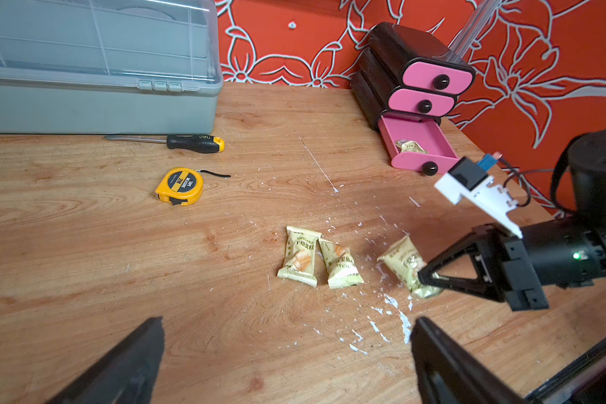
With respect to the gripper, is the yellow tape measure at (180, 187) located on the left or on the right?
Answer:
left
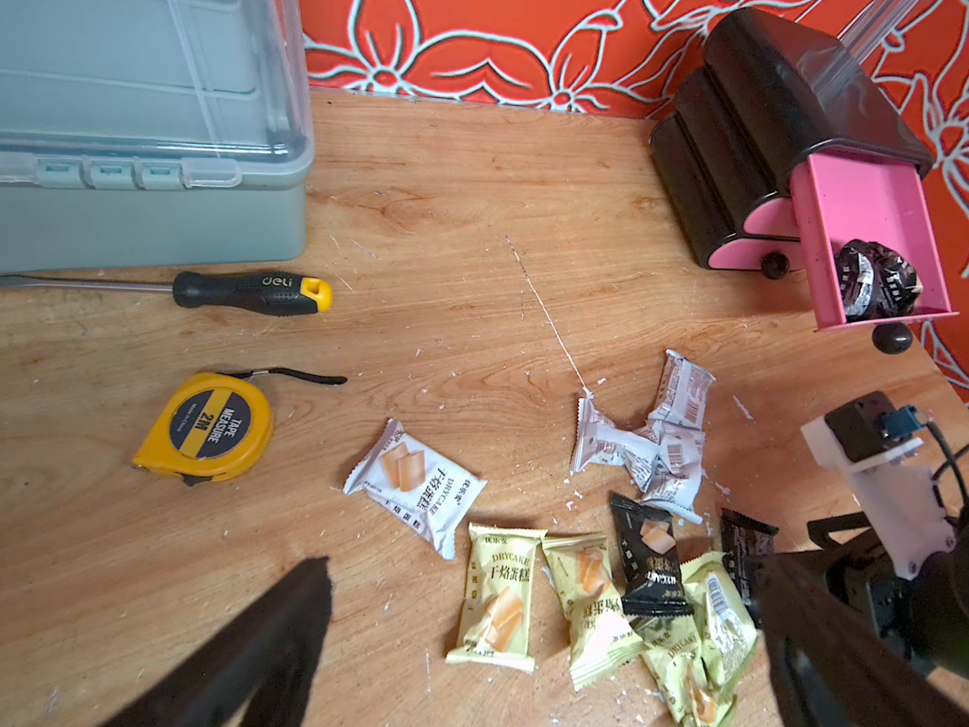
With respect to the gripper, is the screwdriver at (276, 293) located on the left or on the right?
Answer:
left
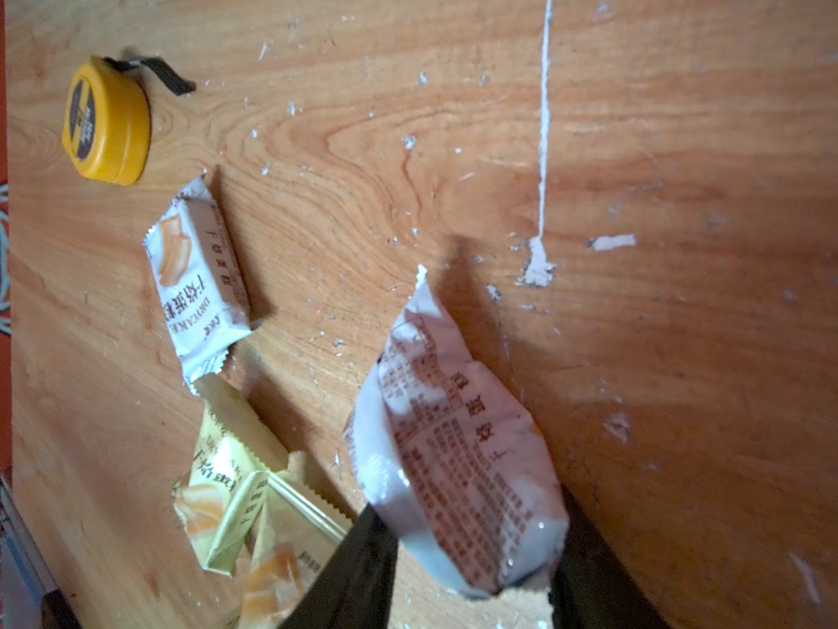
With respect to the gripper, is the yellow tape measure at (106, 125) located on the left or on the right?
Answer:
left
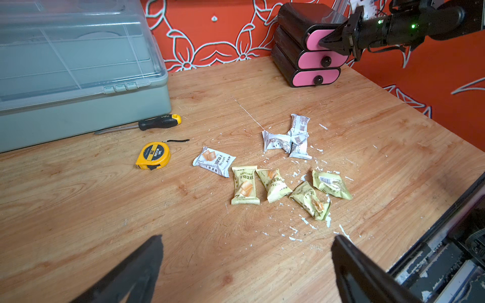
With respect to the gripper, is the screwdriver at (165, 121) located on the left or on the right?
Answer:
left
